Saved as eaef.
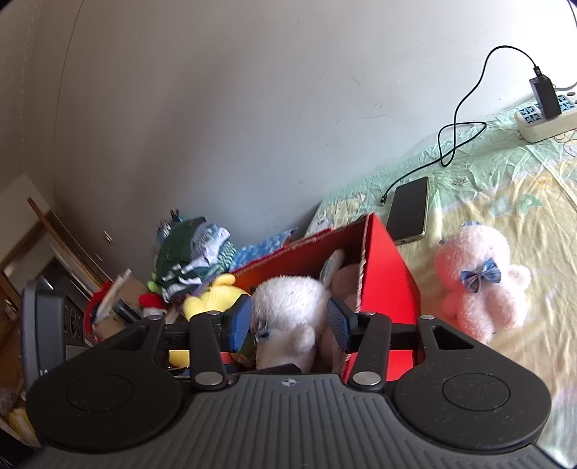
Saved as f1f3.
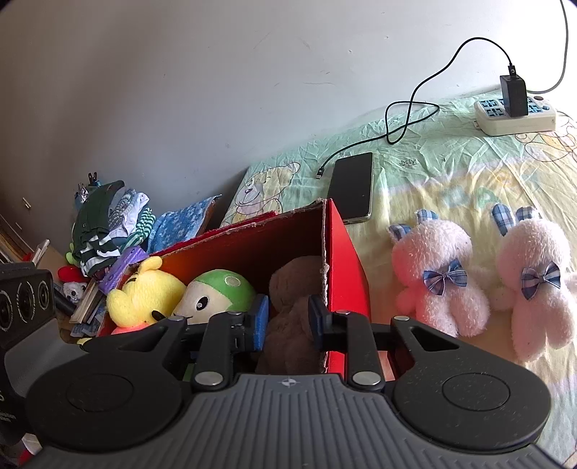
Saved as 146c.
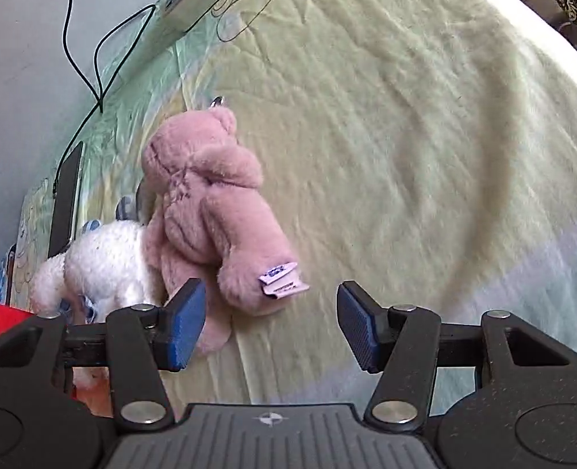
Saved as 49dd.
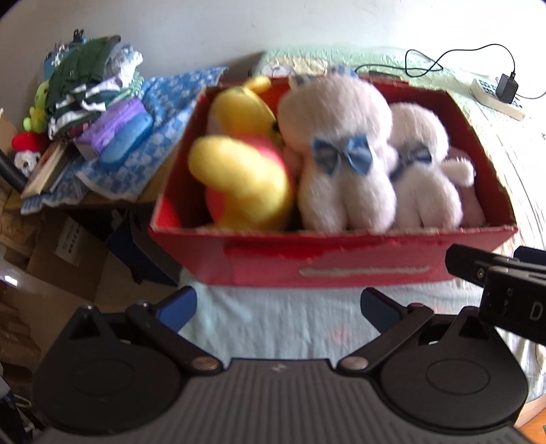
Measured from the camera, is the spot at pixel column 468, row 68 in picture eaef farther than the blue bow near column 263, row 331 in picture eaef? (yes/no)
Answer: Yes
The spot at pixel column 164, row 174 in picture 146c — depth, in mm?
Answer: Roughly 258 mm
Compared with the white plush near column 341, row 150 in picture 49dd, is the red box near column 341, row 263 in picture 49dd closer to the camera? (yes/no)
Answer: No
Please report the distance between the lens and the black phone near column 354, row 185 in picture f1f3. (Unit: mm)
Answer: Roughly 408 mm
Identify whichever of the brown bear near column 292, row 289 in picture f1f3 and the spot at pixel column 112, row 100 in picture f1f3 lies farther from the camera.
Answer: The spot at pixel column 112, row 100 in picture f1f3
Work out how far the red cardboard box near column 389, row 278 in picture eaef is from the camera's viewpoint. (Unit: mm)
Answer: Roughly 222 mm
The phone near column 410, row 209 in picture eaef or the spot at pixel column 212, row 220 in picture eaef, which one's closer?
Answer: The phone near column 410, row 209 in picture eaef
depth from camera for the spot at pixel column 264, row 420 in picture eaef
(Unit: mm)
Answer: Roughly 43 mm
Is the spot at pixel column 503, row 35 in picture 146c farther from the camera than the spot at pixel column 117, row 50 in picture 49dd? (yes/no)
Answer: No
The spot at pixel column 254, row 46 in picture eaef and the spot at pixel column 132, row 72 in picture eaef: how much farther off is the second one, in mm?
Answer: Roughly 137 mm
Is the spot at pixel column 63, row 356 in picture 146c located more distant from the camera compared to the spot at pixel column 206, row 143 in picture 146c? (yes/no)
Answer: No
